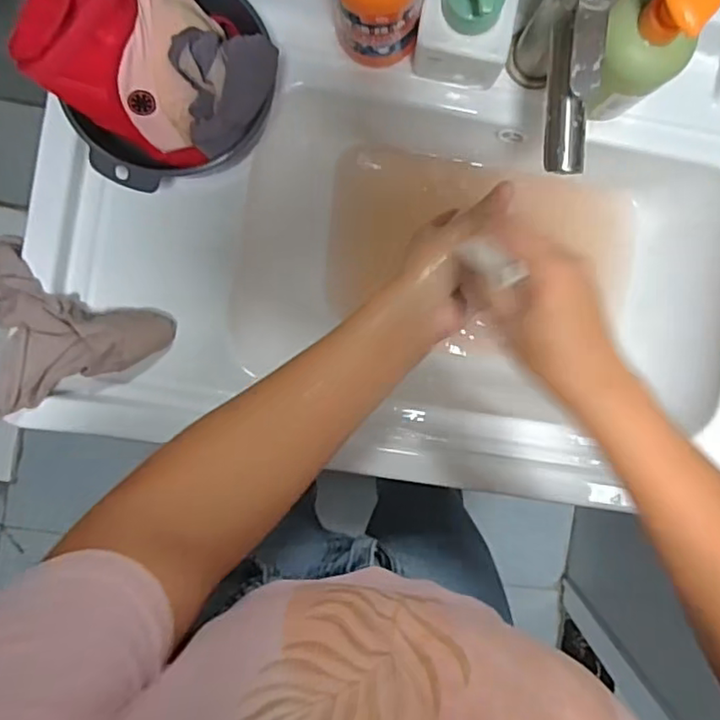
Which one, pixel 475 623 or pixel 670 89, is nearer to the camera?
pixel 475 623

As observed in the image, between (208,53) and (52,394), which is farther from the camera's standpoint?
(52,394)

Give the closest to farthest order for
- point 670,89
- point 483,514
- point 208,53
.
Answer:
point 208,53 < point 670,89 < point 483,514

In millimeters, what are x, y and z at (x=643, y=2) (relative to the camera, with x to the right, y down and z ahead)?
(200, -252, 390)

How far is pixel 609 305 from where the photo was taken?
67.0 cm

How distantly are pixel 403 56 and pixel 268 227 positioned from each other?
7.83 inches

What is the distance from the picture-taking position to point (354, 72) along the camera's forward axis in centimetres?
54.0

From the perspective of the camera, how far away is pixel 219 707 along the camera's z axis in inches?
8.42

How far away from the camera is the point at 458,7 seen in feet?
1.42

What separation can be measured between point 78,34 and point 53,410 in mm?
296

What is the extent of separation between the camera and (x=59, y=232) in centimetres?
54.3

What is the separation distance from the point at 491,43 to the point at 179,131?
26.6 centimetres

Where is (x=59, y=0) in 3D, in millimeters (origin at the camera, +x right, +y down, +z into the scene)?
(-201, -247, 423)

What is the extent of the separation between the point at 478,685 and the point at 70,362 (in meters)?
0.41

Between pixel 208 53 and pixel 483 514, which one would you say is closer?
pixel 208 53

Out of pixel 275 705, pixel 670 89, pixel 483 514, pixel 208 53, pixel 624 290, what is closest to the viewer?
pixel 275 705

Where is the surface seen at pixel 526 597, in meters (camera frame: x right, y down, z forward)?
(0.367, 0.507, 1.305)

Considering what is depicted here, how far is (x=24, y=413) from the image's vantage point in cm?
52.9

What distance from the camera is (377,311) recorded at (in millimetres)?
370

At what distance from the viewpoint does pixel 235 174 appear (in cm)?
55.1

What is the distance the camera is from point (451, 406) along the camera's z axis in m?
0.56

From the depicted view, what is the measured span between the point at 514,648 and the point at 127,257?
1.517ft
